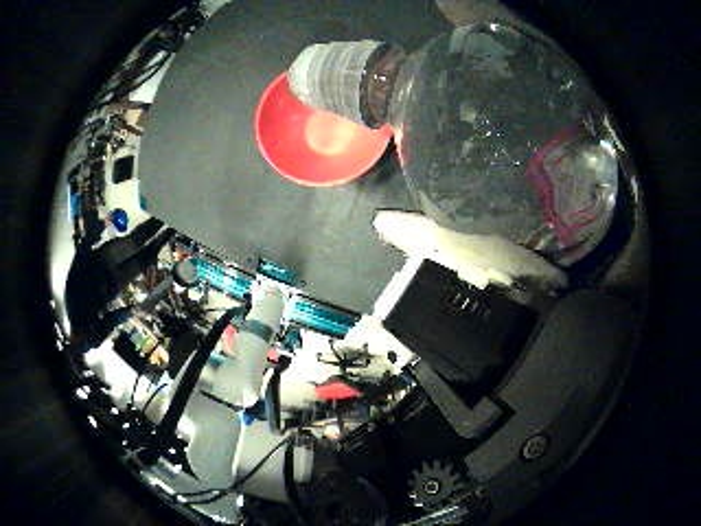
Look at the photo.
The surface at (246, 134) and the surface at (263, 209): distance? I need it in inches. 6.0 inches or so.
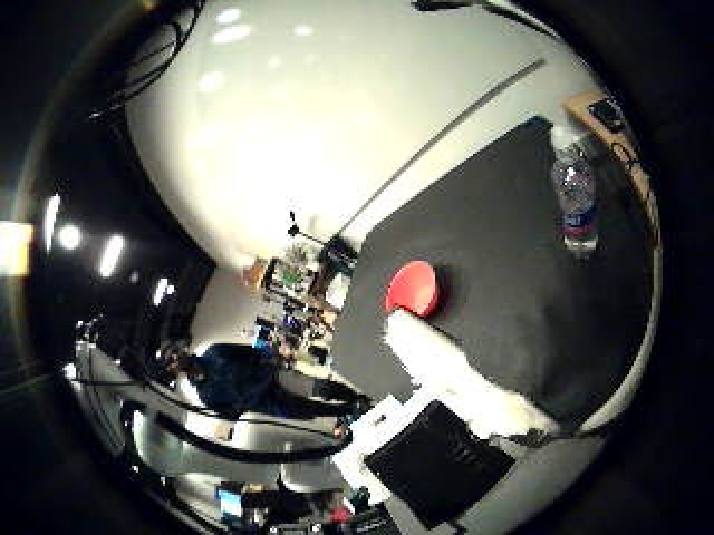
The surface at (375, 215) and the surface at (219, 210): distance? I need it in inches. 73.7 inches or so.
